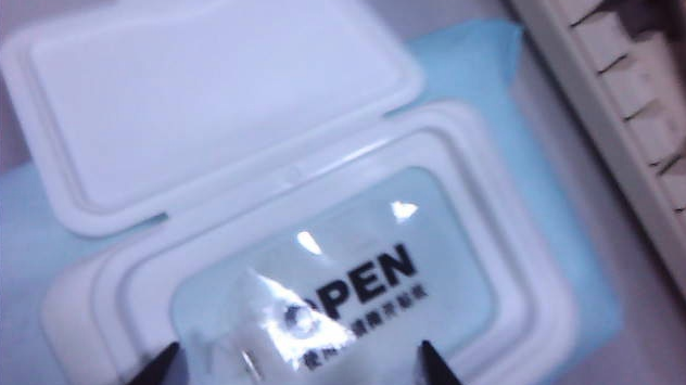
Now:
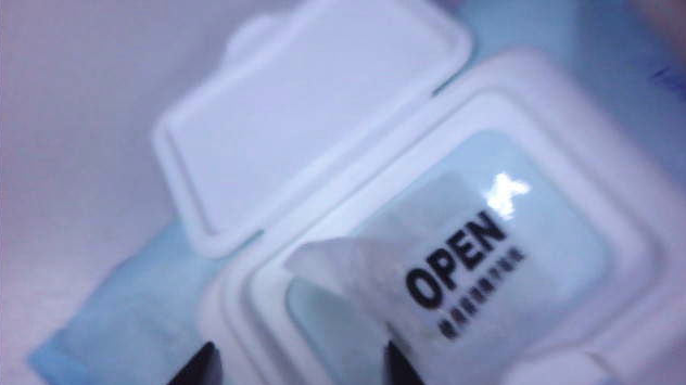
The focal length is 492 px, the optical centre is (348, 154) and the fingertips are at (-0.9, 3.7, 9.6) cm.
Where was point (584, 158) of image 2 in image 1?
[496, 216]
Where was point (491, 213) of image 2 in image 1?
[407, 248]
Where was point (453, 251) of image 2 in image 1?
[351, 282]
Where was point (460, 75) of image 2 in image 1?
[409, 108]
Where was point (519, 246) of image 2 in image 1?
[425, 284]
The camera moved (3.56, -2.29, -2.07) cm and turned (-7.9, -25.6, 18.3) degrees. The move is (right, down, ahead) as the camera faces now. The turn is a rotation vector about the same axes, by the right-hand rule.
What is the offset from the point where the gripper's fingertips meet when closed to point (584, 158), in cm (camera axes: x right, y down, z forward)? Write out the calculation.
In image 1: (496, 216)
Lens distortion: small
Corrected for the turn = (496, 216) rotated by (7.9, 25.6, -18.3) degrees = (797, 49)
Shift in x = 797 - 584 = 213 px
Pixels from centre = 797 - 348 = 449 px
Depth = (focal length * move right - pixels from centre * move ahead) / shift = (492 * 3.56 - 449 * (-2.07)) / 213 = (1751.52 - (-929.43)) / 213 = 2680.95 / 213 = 12.6 cm
Right of the camera = (x - centre x) * depth / focal length = (584 - 348) * 12.6 / 492 = 6.0 cm
Down from the camera = (y - centre y) * depth / focal length = (158 - 154) * 12.6 / 492 = 0.1 cm
Offset = (right, down, depth) - fingertips = (6.0, 0.1, 12.6) - (-0.9, 3.7, 9.6) = (6.9, -3.6, 3.0) cm
Is that point where the fingertips would close? no
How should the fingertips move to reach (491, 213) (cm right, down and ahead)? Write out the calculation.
In image 1: (407, 248)
Lens distortion: small
Corrected for the turn = (407, 248) rotated by (7.9, 25.6, -18.3) degrees = (676, 123)
Shift in x = 676 - 491 = 185 px
Pixels from centre = 676 - 348 = 328 px
Depth = (focal length * move right - pixels from centre * move ahead) / shift = (492 * 3.56 - 328 * (-2.07)) / 185 = (1751.52 - (-678.96)) / 185 = 2430.48 / 185 = 13.1 cm
Right of the camera = (x - centre x) * depth / focal length = (491 - 348) * 13.1 / 492 = 3.8 cm
Down from the camera = (y - centre y) * depth / focal length = (213 - 154) * 13.1 / 492 = 1.6 cm
Offset = (right, down, depth) - fingertips = (3.8, 1.6, 13.1) - (-0.9, 3.7, 9.6) = (4.7, -2.1, 3.5) cm
Is that point where the fingertips would close? no
